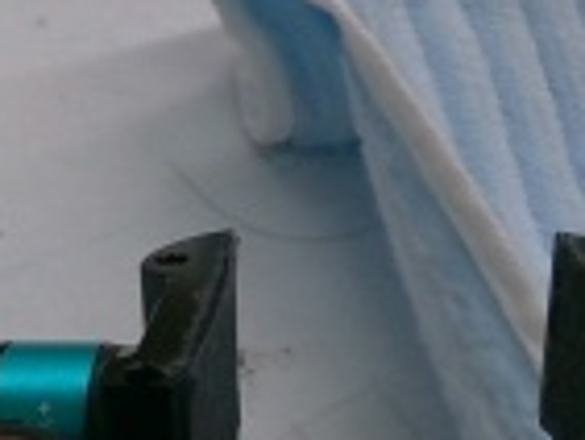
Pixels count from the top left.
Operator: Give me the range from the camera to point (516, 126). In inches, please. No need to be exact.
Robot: About 8 in from the camera.
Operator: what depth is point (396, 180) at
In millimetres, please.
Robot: Close to 163 mm.
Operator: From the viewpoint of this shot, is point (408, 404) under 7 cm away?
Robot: No
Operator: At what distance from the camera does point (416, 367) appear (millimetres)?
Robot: Somewhere near 181 mm.
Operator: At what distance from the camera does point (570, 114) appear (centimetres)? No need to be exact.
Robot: I'd say 21 cm.
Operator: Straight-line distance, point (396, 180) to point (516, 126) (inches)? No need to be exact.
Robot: It comes to 2 in.
